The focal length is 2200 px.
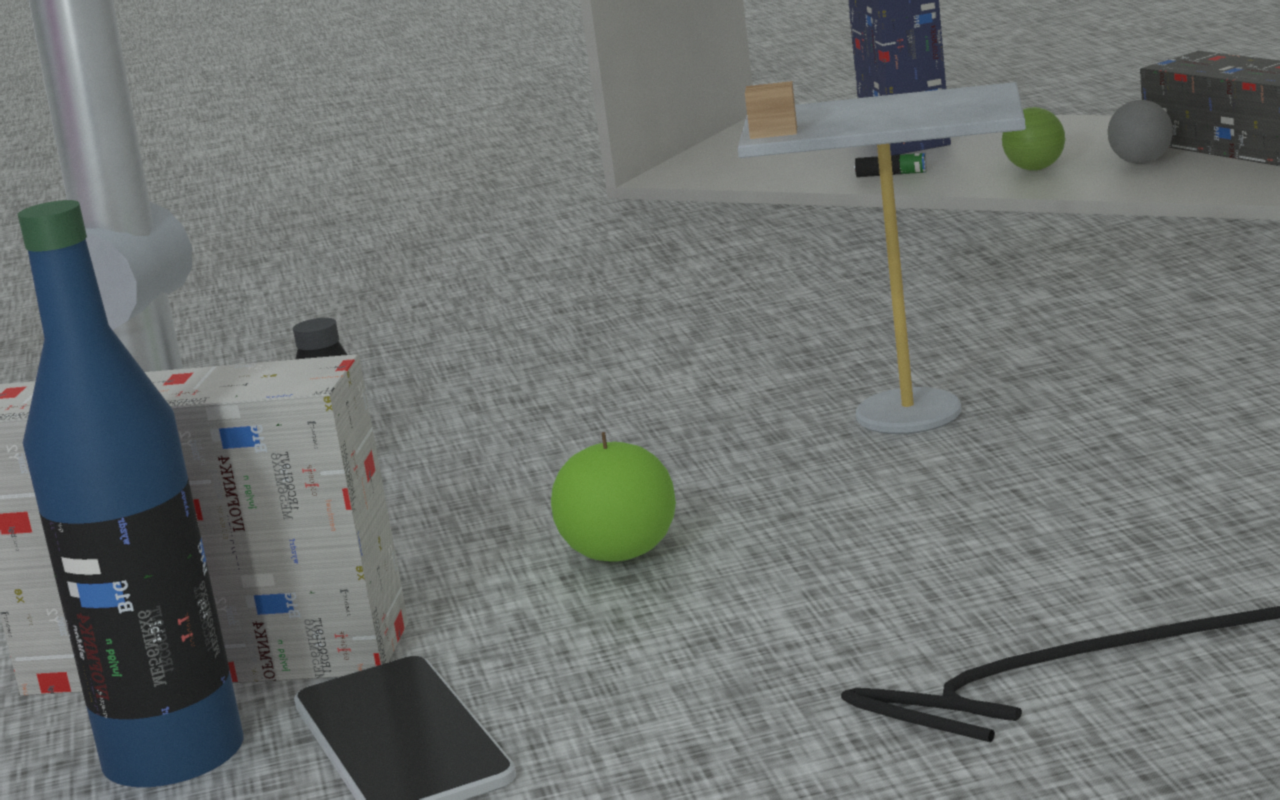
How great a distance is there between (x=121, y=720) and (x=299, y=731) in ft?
0.32

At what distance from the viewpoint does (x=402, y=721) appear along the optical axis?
1153 mm

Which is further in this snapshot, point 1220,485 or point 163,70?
point 163,70

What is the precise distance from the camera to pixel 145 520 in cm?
109.5

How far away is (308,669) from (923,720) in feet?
1.17

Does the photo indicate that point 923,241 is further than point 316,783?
Yes

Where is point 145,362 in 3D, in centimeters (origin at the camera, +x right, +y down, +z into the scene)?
(-33.1, -2.5, 147.3)

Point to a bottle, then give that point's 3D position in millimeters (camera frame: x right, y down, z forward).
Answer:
[121,530], at (-257, 65, 1091)

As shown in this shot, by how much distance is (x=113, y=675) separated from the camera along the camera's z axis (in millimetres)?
1118

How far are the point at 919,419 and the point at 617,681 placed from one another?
0.37m

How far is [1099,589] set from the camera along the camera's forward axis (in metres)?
1.21

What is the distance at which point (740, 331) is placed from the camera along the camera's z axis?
5.608 feet

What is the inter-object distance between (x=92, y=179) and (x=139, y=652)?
42.8 centimetres

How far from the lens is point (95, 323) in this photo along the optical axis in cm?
108.3

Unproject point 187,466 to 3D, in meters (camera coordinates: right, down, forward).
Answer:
(-0.246, 0.036, 1.195)

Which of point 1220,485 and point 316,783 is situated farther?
point 1220,485

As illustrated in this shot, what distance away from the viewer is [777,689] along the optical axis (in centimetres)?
115.0

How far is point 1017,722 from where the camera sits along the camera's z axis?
1.09m
